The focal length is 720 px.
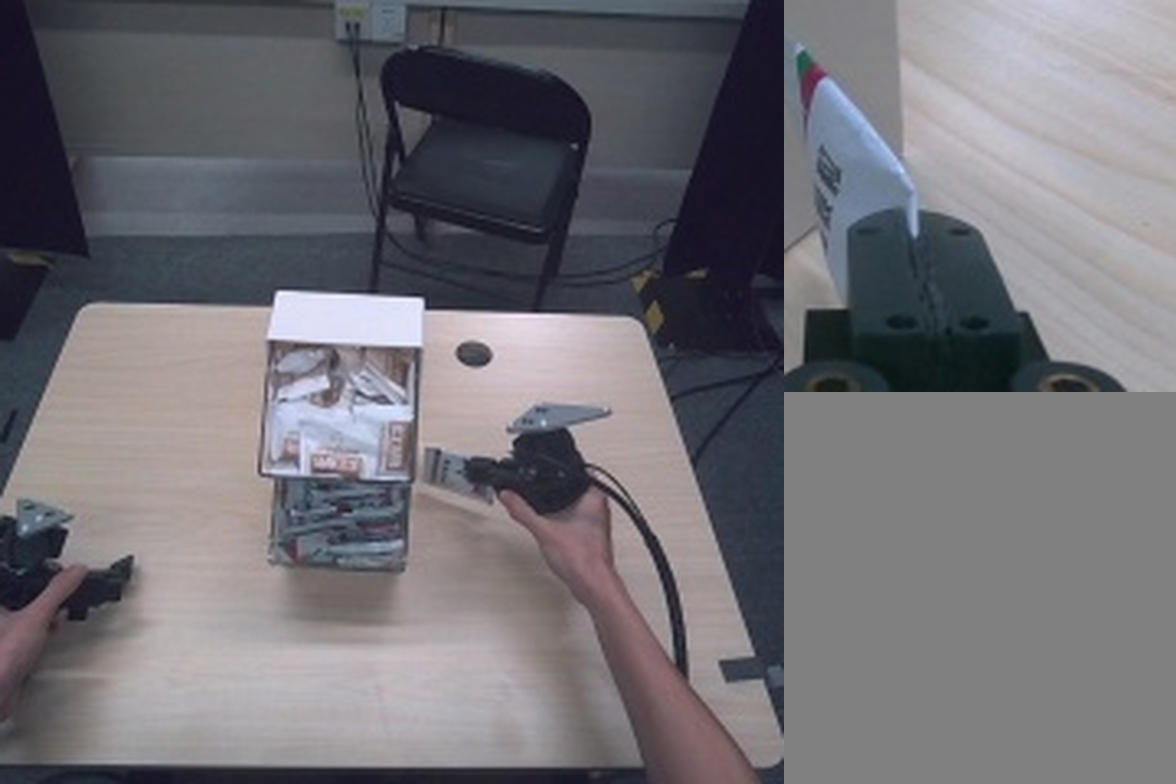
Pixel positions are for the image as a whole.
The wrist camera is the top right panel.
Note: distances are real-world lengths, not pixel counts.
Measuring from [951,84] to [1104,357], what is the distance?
99 millimetres

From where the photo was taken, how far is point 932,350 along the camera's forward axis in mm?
79

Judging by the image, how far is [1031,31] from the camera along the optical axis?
24.8 cm

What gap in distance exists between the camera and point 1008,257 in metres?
0.195

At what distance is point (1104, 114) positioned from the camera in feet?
0.744

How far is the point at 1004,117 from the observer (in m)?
0.224

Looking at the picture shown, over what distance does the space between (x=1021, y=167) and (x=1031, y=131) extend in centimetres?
1.5

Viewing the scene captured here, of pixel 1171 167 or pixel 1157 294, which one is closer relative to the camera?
pixel 1157 294

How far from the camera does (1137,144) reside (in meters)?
0.220

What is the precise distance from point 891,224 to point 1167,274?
0.349 feet

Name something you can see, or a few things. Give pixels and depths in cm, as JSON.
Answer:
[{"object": "sachet", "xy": [852, 154], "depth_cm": 11.7}]

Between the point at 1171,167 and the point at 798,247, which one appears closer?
the point at 798,247

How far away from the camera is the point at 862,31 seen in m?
0.164

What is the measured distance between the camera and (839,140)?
0.119 metres

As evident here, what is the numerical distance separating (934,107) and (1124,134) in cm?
5.6

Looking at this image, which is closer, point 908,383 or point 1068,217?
point 908,383

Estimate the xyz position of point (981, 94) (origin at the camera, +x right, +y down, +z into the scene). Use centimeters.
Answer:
(0.0, -3.1, 23.0)

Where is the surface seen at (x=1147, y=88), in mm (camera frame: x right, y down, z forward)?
(49, -32, 234)
